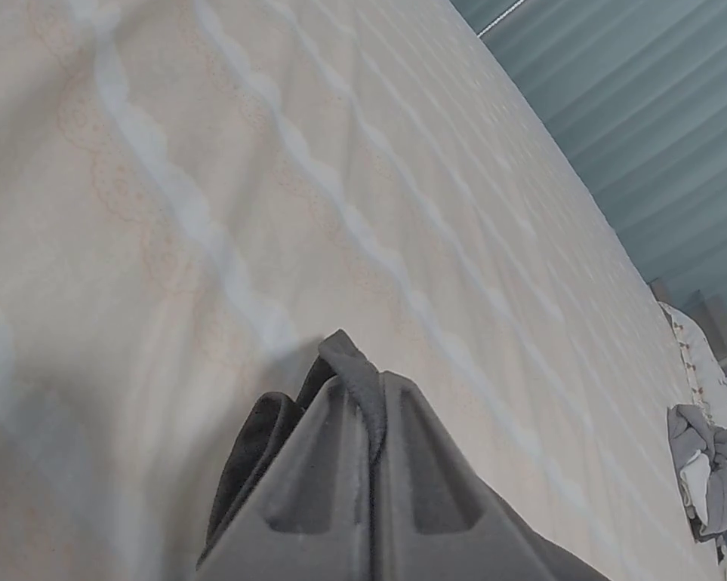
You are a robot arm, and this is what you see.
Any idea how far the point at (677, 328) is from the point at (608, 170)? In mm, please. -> About 647 millimeters.
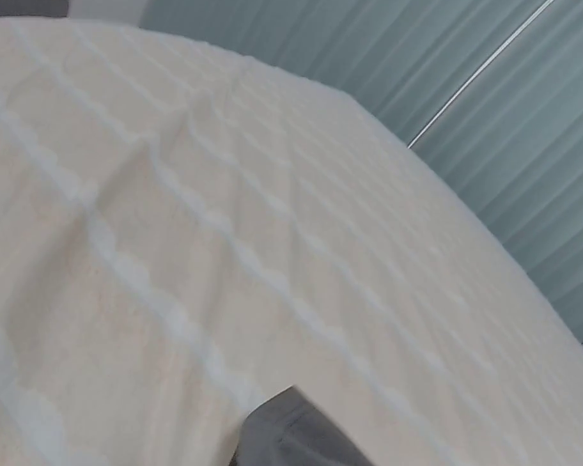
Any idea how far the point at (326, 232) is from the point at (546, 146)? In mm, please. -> About 1380 millimeters.
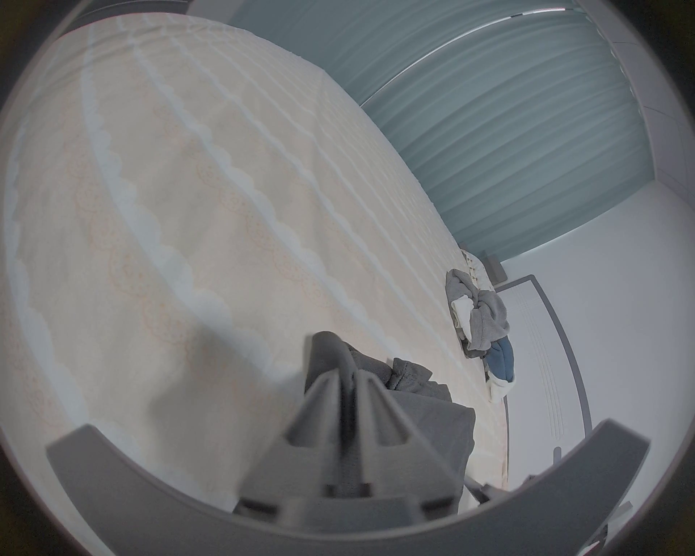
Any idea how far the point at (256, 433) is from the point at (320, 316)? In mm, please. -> About 82 millimeters.
